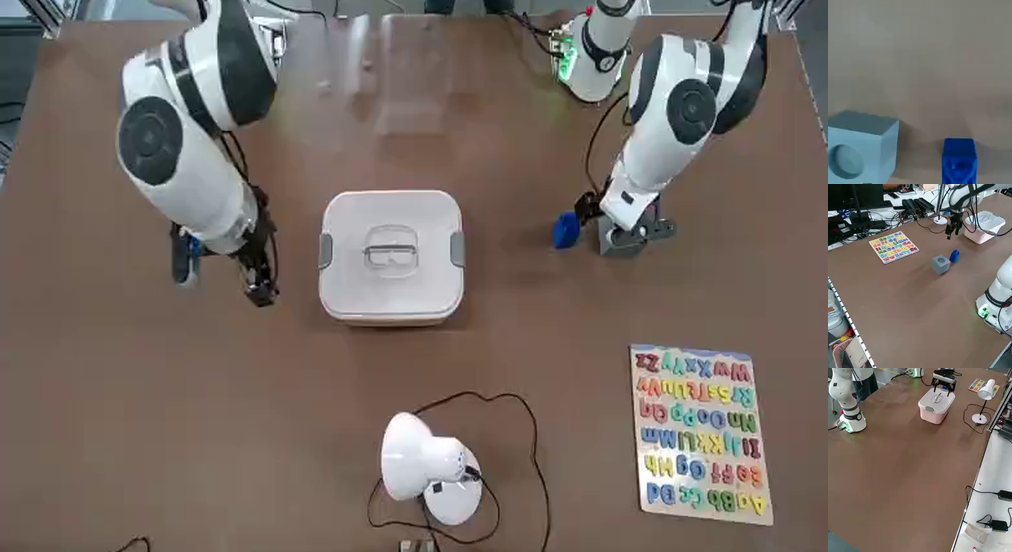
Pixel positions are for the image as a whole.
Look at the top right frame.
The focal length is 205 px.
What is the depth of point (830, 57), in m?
0.302
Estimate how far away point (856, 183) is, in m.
0.270
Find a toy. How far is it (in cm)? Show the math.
Position in the image: (959, 164)
Endpoints: (941, 165), (977, 165)
Size in pixels = 977 - 941 = 36 px
Physical size ≈ 4.5 cm
Depth = focal length × physical size / size in pixels = 205 × 4.5 / 36 = 25.6 cm
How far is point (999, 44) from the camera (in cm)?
28.2
